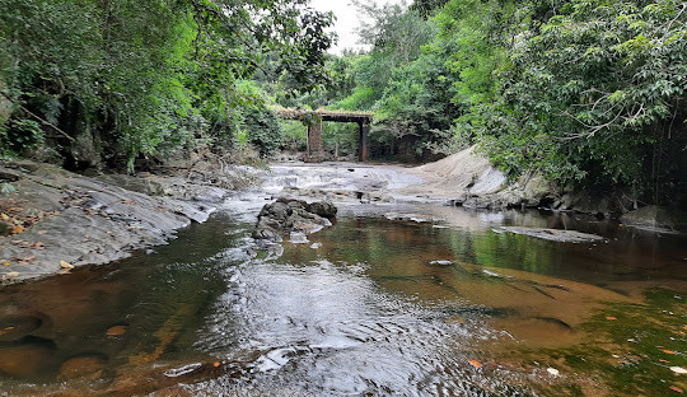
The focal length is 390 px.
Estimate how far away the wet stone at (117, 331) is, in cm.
301.2
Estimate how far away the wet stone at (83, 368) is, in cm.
246.9
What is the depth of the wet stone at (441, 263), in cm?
562.7
